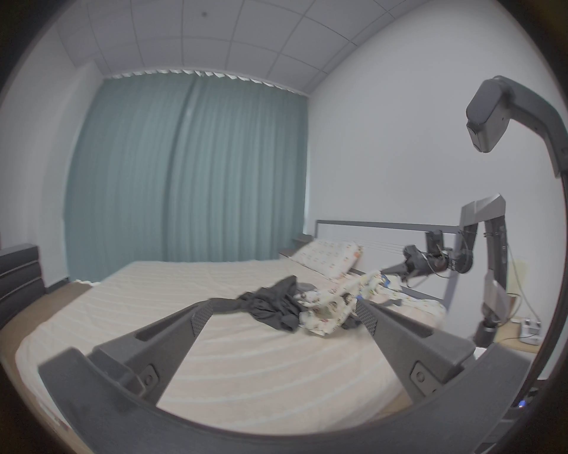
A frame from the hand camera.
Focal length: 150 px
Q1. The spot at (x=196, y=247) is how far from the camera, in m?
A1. It's 1.557 meters away.

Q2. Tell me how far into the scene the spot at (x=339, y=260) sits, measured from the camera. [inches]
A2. I'd estimate 45.8 inches.

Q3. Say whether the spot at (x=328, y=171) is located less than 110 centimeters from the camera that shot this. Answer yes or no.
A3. No.

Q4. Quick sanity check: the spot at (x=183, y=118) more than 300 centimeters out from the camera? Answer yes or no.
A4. No.

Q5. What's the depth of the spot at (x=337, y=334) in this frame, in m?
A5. The depth is 0.510 meters.

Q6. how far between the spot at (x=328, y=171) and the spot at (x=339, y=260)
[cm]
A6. They're about 104.5 centimeters apart.

